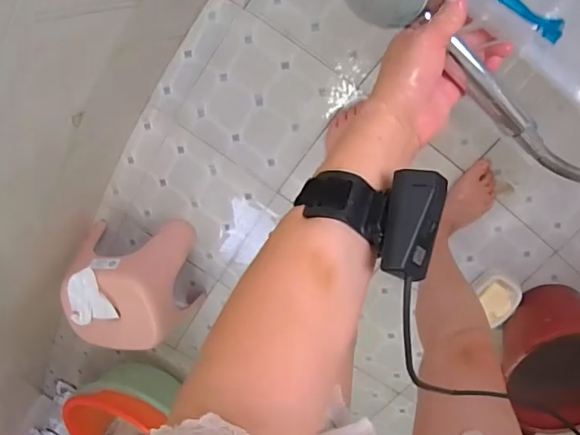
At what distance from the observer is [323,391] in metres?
0.299

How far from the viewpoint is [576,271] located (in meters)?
1.071

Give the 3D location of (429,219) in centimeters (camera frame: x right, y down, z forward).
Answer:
(8.8, 0.1, 31.1)

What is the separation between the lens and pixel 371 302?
123.5 cm

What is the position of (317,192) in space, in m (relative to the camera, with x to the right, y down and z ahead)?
(0.018, -0.016, 0.333)

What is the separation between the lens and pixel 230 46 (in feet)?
3.399

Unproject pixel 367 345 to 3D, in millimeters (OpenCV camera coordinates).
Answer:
(201, 337, 1280)

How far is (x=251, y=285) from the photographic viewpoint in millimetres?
301

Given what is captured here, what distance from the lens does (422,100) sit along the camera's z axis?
36.6cm

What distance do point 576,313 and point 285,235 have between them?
104.4cm

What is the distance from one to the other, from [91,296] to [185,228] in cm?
30.0

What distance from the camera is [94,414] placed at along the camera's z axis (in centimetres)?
128.8

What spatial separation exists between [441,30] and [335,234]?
0.186 meters

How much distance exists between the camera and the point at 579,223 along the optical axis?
1045mm

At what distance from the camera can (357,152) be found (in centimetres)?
34.4
